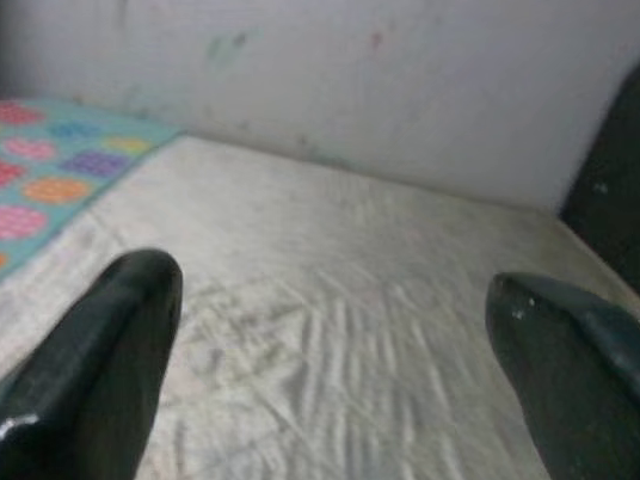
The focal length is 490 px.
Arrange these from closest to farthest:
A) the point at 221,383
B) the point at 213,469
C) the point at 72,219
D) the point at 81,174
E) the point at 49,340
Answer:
the point at 49,340 < the point at 213,469 < the point at 221,383 < the point at 72,219 < the point at 81,174

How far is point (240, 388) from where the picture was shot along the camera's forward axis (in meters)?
0.628

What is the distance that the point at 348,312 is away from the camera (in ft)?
2.756

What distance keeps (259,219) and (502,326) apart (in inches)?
39.84

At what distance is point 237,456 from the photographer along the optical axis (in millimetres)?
535

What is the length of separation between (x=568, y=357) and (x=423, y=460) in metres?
0.580

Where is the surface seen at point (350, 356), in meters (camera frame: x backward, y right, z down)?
(-0.736, 0.046, 0.177)

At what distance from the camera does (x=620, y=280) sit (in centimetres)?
122.3

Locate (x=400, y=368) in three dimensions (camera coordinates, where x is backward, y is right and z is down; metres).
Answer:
(-0.739, 0.123, 0.196)

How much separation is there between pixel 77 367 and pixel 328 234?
1.042m

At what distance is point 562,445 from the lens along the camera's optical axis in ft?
0.254

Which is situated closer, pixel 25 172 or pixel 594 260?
pixel 25 172

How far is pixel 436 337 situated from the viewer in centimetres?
83.4

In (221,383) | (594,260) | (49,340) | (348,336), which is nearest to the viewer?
(49,340)

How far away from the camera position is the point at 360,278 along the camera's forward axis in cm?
95.1

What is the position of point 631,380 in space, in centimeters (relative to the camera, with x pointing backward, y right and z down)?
(-6.5, 4.1, 1.9)

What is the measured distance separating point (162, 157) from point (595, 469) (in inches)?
52.87

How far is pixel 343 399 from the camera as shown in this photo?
0.651 metres

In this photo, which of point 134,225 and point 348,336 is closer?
point 348,336

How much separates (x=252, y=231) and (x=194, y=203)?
0.532ft

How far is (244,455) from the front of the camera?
538 mm

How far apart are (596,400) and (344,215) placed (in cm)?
115.6
